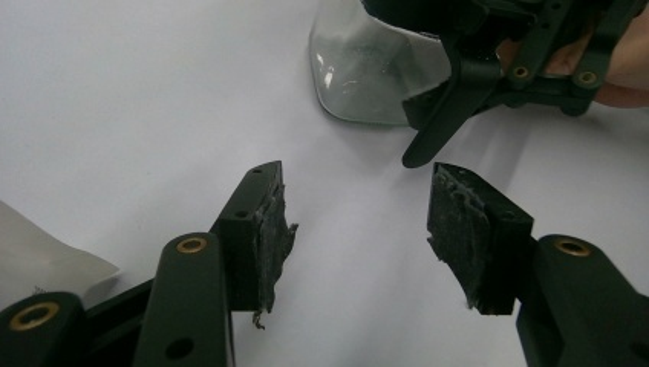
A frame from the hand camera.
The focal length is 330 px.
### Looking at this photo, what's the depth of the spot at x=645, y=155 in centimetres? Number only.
25.1

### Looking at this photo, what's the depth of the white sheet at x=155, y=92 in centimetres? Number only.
15.9

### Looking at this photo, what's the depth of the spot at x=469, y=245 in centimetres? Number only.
8.4

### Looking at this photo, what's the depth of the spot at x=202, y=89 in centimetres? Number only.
16.8

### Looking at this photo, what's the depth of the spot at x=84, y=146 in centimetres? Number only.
13.9

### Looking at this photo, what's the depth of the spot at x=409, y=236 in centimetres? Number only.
16.4

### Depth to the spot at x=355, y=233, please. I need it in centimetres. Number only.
15.7

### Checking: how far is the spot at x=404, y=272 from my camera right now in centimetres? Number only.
15.5

